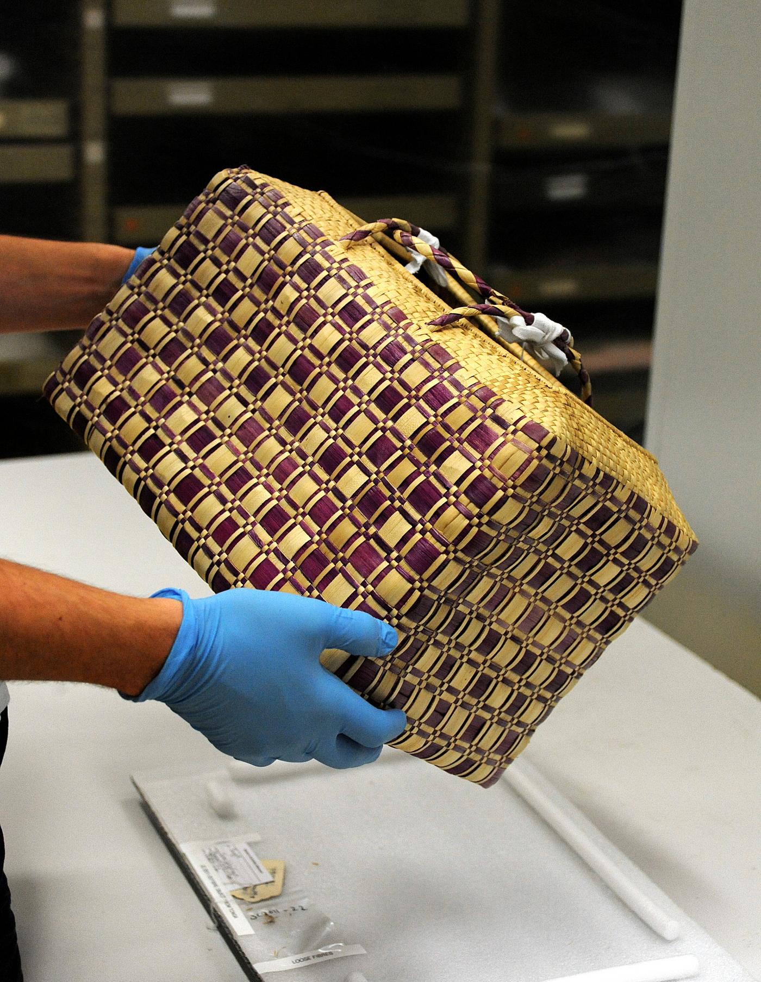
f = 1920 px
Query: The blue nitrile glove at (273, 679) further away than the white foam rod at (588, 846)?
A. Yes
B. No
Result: B
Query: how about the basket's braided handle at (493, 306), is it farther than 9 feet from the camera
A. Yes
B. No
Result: B
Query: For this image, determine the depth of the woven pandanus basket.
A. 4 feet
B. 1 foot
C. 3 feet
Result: A
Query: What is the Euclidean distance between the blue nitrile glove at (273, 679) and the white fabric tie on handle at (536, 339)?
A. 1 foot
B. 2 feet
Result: A
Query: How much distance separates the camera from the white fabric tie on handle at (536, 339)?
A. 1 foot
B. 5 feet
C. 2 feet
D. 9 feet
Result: B
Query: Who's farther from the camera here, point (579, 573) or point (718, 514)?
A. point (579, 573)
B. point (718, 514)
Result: B
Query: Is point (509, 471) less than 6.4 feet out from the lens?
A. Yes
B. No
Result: A
